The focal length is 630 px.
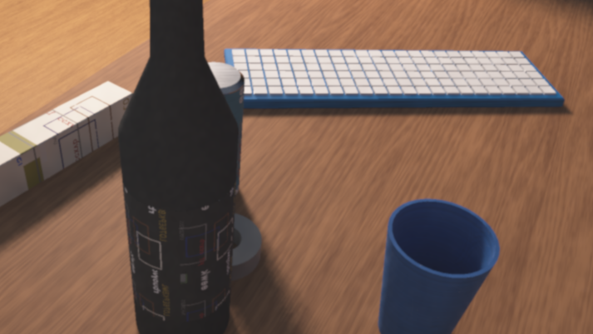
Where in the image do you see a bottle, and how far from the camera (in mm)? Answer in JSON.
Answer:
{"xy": [179, 170], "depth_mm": 369}

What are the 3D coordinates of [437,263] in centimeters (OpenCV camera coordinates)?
(11.4, 7.9, 51.5)

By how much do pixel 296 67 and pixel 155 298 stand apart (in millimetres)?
443

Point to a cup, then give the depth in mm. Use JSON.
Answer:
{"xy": [422, 291], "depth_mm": 443}

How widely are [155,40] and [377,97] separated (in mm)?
471

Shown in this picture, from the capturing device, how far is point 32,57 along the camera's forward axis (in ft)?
6.53

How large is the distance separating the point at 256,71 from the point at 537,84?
373mm

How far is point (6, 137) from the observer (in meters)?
0.60

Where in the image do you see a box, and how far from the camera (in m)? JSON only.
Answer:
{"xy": [42, 146], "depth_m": 0.600}

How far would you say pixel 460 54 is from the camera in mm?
892

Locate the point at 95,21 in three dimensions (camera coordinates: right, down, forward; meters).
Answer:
(-0.724, -0.524, 2.225)

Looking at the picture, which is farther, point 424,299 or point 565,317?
point 565,317

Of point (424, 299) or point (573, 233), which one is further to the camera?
point (573, 233)

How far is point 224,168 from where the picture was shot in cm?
38.8

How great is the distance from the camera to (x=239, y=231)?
1.857 feet

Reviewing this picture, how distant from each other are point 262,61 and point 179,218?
1.520 ft

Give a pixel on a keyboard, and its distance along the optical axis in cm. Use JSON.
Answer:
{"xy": [390, 79], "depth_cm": 81.3}

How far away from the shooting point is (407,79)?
0.82 metres

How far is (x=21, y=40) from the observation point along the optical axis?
206.8 centimetres

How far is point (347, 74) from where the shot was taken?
81.3cm

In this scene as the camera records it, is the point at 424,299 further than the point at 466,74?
No
